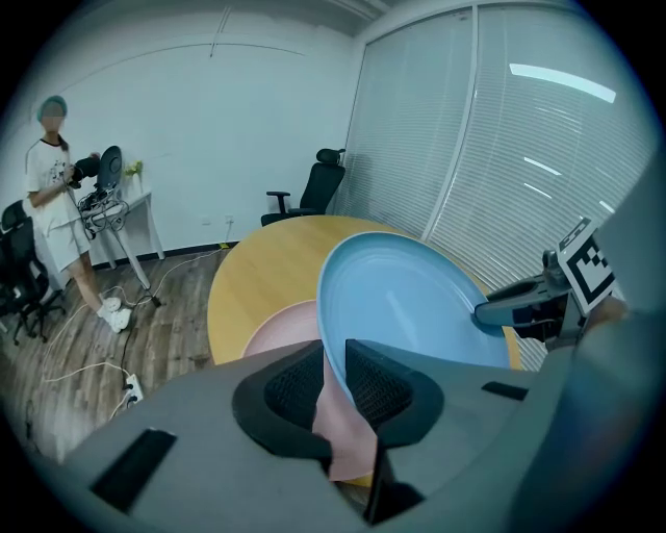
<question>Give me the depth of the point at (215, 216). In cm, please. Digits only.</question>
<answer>145.1</answer>
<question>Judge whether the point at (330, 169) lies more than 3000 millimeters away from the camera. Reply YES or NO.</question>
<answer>NO</answer>
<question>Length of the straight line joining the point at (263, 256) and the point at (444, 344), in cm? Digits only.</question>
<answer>44.6</answer>
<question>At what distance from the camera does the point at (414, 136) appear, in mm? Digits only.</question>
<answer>815</answer>
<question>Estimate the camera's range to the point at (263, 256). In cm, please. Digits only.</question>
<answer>42.9</answer>
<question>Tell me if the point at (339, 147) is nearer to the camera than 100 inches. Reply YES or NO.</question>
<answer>YES</answer>
